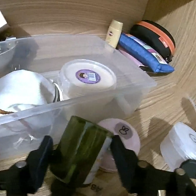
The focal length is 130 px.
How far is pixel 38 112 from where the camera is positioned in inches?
3.46

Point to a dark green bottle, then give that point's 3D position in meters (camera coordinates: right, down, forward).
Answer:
(80, 149), at (-0.012, 0.037, 0.092)

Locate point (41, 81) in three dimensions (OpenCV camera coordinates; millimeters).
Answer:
(-58, -18, 127)

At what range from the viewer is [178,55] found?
1.146ft

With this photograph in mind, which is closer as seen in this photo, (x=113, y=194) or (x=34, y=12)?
(x=113, y=194)

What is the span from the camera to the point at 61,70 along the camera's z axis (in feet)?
0.472

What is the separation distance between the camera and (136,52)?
337 millimetres

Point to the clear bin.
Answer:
(6,142)

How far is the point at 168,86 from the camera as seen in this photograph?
351mm

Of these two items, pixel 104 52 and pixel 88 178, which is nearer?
pixel 88 178

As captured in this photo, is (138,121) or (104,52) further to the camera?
(104,52)

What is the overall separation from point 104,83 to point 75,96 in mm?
39

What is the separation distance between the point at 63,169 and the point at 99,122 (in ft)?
0.230

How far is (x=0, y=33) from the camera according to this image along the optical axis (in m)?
0.180

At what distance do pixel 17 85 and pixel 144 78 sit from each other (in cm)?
16.2

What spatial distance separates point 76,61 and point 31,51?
0.319 feet

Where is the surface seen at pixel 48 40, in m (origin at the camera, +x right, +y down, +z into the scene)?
(-0.082, -0.101, 0.202)

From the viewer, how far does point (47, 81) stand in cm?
13.4

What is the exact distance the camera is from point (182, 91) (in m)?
0.360
